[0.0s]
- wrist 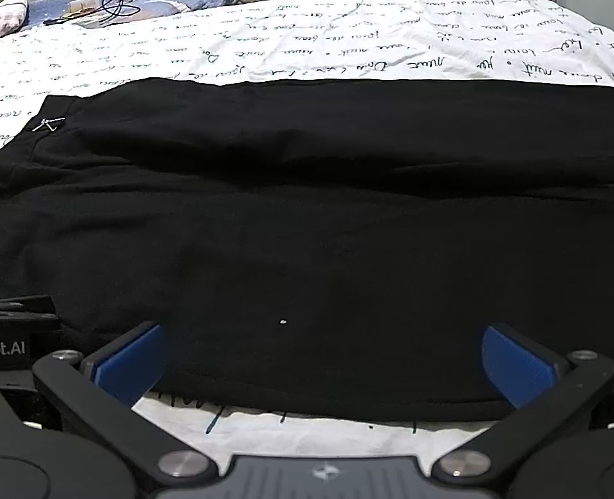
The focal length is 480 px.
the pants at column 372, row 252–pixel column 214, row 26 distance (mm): 607
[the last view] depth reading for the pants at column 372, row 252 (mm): 257
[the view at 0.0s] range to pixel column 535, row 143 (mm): 304
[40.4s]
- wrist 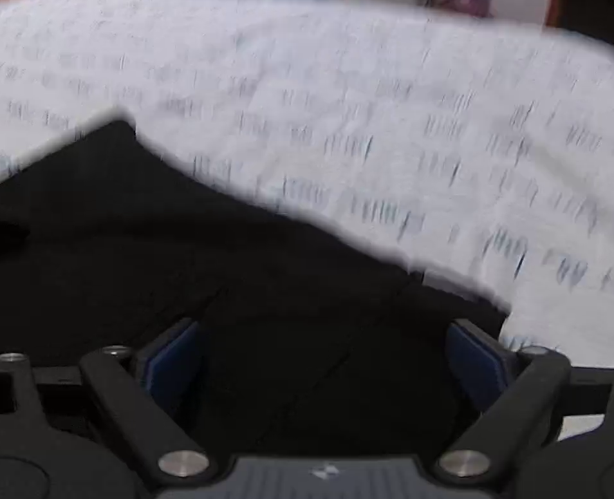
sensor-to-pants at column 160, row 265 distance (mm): 199
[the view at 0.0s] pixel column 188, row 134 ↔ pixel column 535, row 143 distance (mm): 253
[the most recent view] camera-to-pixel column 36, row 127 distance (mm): 345
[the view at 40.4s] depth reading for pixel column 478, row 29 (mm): 653
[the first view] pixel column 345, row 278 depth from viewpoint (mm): 245
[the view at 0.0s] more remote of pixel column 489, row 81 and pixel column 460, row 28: pixel column 460, row 28
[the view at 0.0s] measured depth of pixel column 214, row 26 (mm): 707
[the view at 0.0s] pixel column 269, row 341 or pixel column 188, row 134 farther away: pixel column 188, row 134
